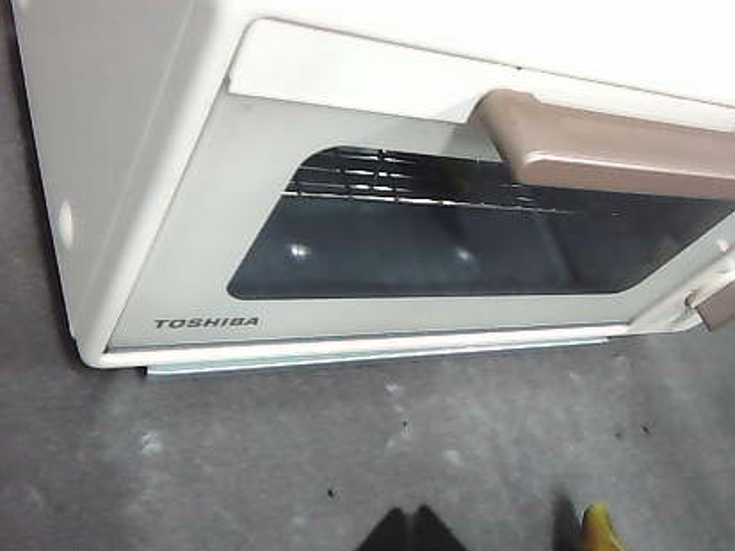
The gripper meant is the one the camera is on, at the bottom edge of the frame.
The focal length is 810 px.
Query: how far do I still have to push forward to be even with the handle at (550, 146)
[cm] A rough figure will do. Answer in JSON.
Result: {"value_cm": 12}
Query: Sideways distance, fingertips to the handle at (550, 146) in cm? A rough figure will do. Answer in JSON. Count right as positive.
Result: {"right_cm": 4}
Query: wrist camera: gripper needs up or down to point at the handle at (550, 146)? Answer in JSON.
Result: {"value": "up"}
